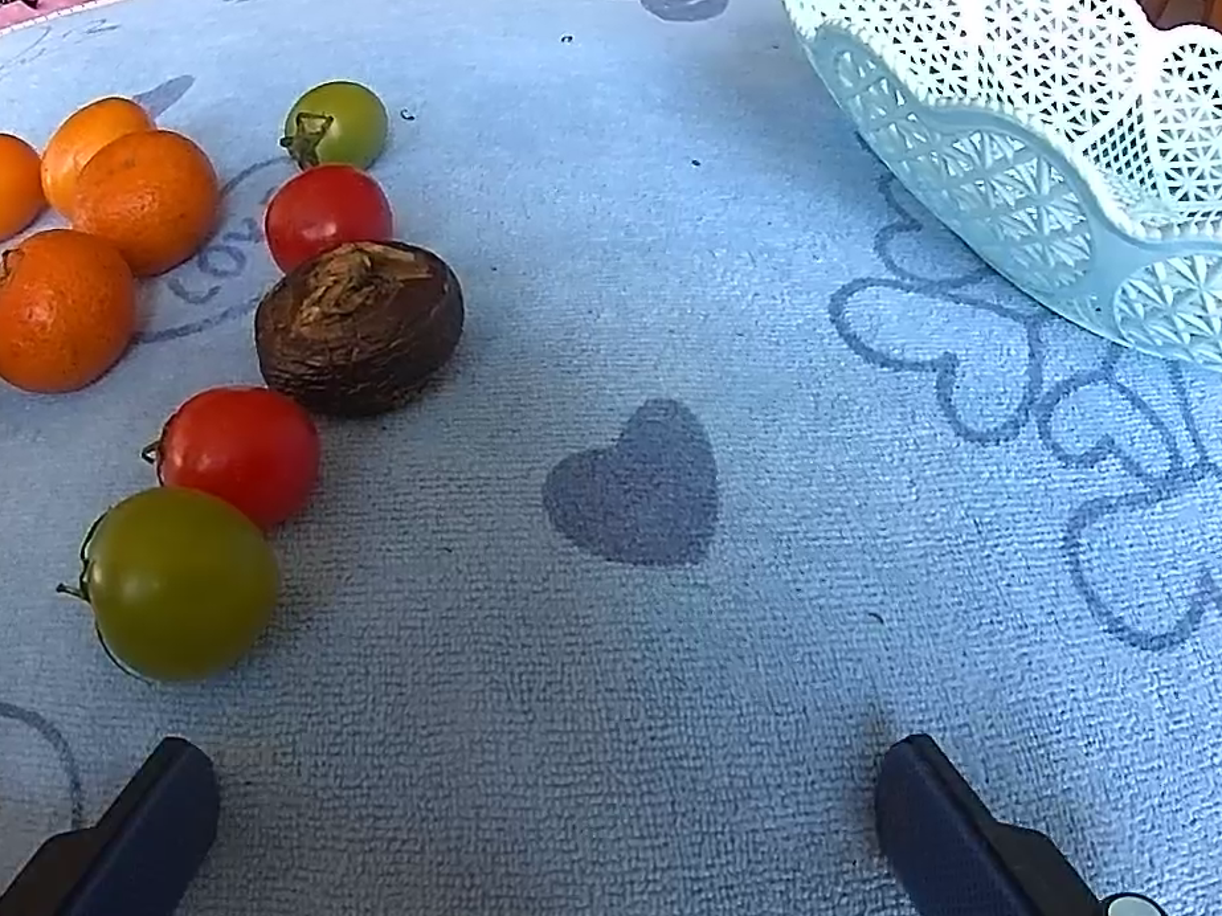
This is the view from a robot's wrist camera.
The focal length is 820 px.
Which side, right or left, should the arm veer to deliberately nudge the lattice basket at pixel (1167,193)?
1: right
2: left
1
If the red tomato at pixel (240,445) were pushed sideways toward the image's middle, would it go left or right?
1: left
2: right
2
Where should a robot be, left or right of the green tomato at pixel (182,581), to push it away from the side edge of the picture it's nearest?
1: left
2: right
1
